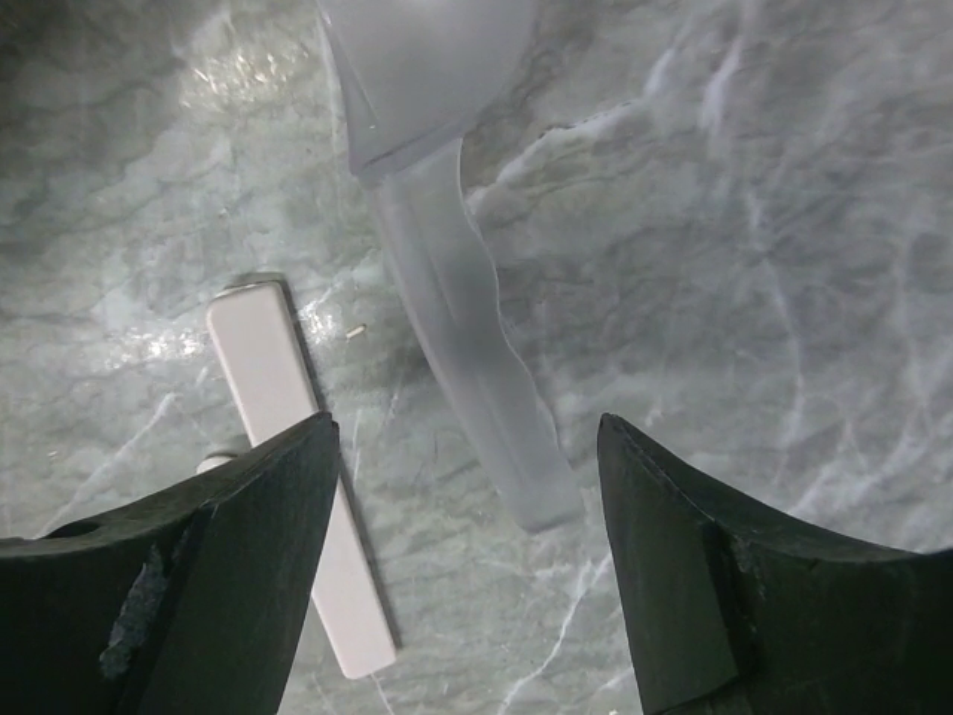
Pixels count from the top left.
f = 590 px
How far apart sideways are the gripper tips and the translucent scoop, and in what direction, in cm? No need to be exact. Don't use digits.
One centimetre to the left
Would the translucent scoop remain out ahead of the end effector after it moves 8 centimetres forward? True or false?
False
